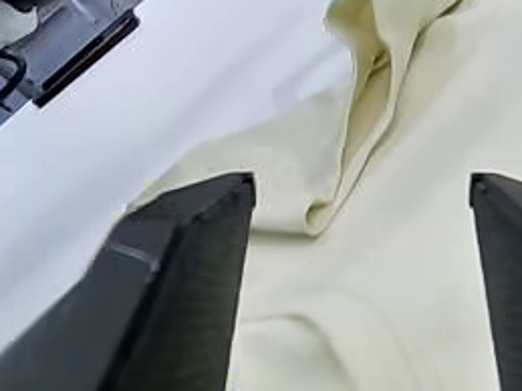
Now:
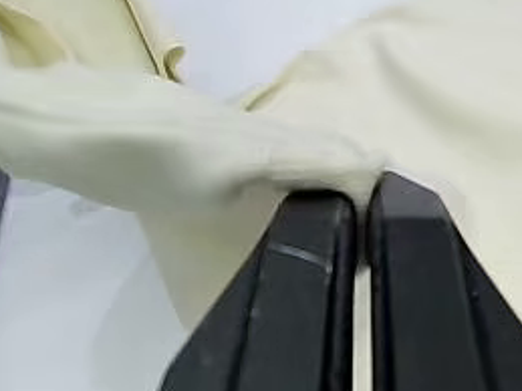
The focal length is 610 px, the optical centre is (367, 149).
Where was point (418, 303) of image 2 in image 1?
on the gripper
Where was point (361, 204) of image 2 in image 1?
on the gripper
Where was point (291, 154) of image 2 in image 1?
moved
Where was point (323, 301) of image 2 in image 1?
on the gripper
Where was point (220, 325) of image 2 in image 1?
on the gripper
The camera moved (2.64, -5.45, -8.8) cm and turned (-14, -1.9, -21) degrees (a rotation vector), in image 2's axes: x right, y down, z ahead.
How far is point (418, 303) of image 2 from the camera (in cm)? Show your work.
Same point in image 1: it moves with the camera, so can't triangulate
Estimated depth ≈ 6.7 cm
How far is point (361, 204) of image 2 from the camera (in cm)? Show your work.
Same point in image 1: it moves with the camera, so can't triangulate
Estimated depth ≈ 8.8 cm
